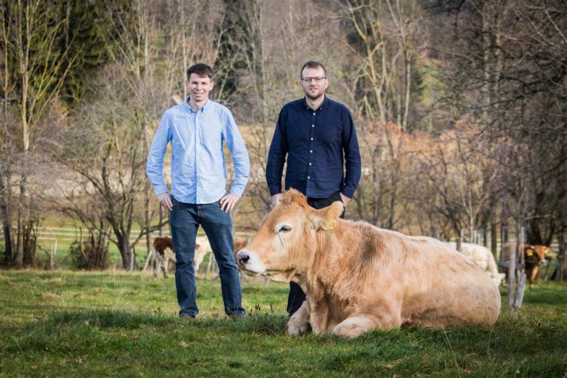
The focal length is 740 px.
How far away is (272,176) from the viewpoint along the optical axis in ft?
23.9

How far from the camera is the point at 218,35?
3550 cm

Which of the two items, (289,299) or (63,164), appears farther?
(63,164)

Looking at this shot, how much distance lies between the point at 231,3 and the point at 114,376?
34.5 metres

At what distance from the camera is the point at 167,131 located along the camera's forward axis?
7375mm

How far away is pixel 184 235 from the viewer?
7.30 meters

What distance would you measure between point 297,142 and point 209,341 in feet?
7.48

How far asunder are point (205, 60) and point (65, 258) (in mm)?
12122

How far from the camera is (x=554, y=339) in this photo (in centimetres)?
616

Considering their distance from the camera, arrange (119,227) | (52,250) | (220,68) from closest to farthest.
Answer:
(52,250) < (119,227) < (220,68)

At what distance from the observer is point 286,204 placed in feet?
20.4

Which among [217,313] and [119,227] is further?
[119,227]

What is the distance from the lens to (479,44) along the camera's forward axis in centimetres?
1797

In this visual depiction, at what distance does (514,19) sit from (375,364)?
1157 cm

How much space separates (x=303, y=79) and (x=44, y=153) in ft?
65.8

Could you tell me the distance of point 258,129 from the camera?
1155 inches

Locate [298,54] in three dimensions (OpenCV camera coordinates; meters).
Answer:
(0.67, -6.01, 32.91)

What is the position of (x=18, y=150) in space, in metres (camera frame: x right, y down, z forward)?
(-8.93, -1.31, 24.89)

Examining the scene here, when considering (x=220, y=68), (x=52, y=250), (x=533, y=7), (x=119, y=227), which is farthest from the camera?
(x=220, y=68)

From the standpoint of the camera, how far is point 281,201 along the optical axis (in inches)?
248

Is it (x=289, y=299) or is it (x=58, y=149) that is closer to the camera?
(x=289, y=299)

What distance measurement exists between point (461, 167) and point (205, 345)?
81.0 feet

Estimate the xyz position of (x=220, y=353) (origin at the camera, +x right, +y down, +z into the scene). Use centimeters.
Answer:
(-46, 120, 538)
